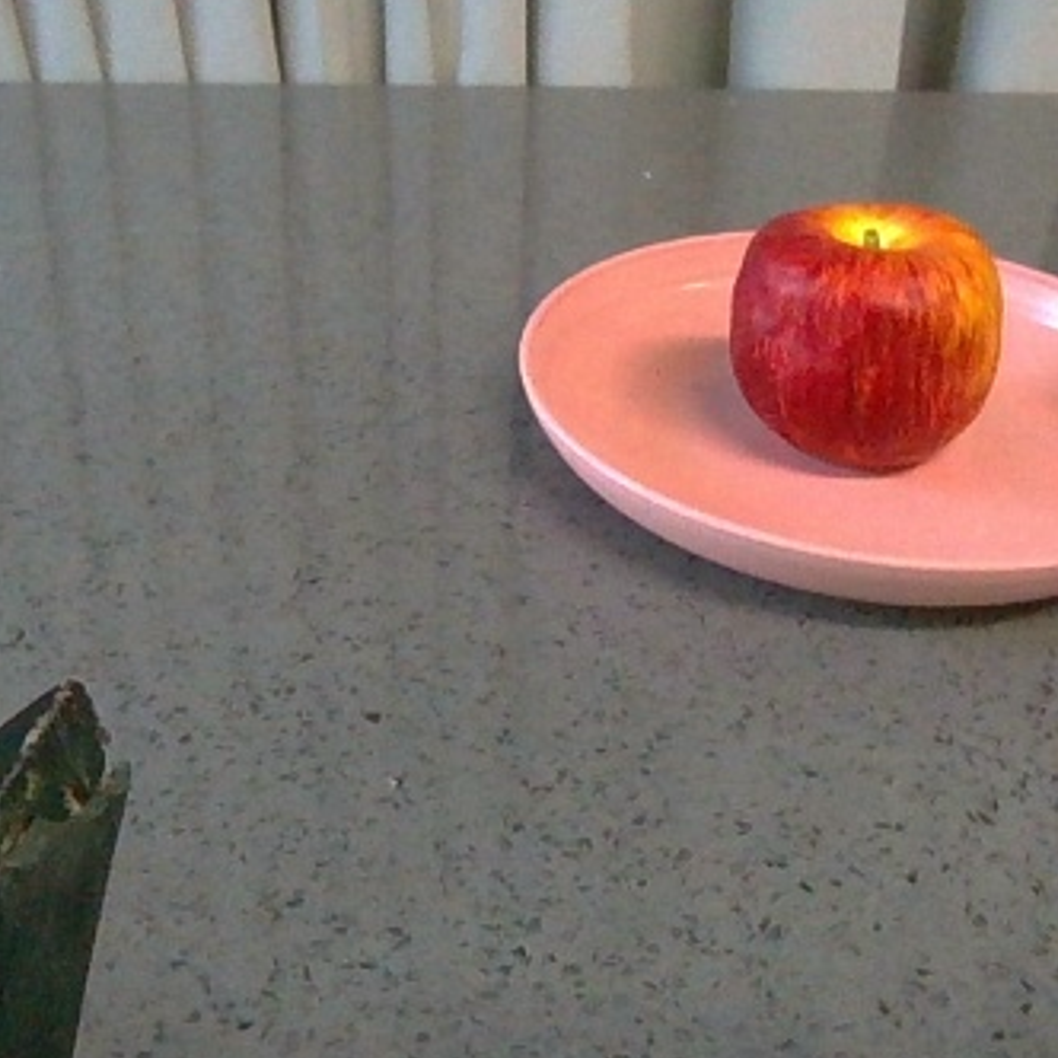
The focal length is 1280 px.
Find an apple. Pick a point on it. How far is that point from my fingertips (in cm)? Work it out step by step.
Where the fingertips would meet: pixel (611, 700), depth ≈ 10.2 cm
Apple: pixel (865, 333), depth ≈ 31.2 cm
Forward = object depth − fingertip depth = 31.2 − 10.2 = 21.0 cm
Right of the fingertips ≈ 8.1 cm
Down from the fingertips ≈ -4.6 cm
Distance = √(forward² + right² + down²) = √(21.0² + 8.1² + (-4.6)²) = 23.0 cm
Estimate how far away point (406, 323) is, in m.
0.444
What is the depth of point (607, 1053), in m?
0.202
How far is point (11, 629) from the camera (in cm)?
29.5
